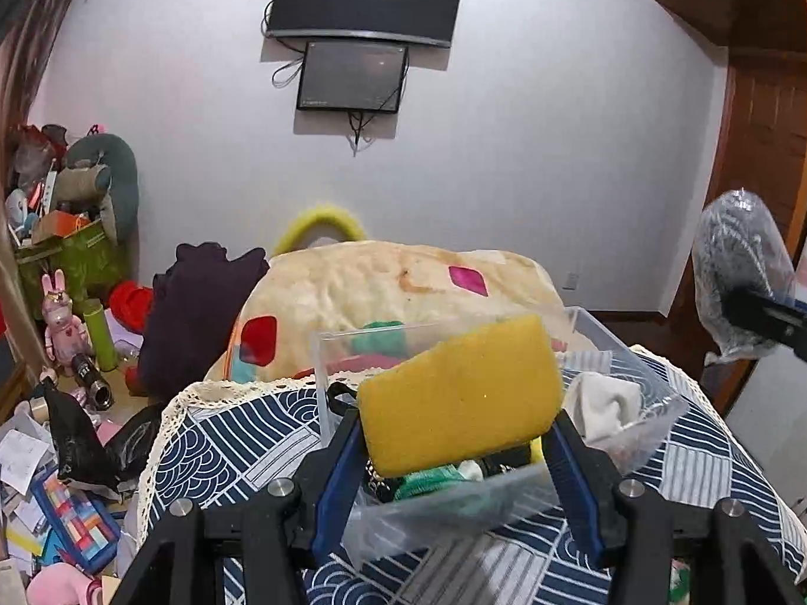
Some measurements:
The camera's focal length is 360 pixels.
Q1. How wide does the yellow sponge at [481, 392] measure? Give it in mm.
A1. Roughly 35 mm.

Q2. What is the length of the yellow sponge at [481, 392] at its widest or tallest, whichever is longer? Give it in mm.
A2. Roughly 58 mm.

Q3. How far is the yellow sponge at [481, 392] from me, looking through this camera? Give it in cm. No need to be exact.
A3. Roughly 10 cm.

